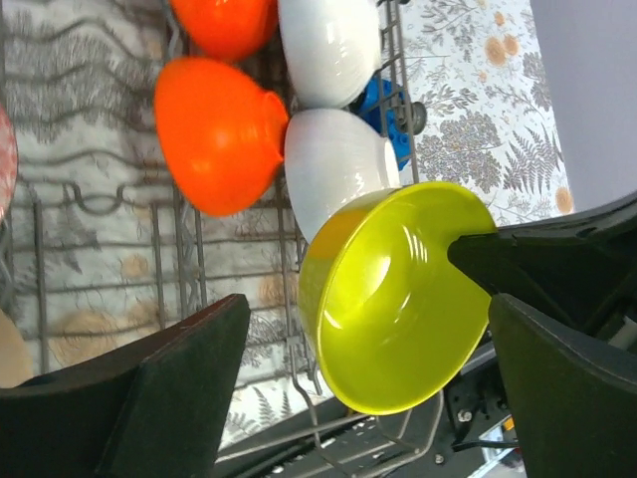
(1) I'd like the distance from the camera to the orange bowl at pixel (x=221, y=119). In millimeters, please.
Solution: 264 millimetres
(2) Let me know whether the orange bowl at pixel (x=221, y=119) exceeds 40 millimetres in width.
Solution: Yep
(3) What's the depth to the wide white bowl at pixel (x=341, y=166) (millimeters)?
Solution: 301 millimetres
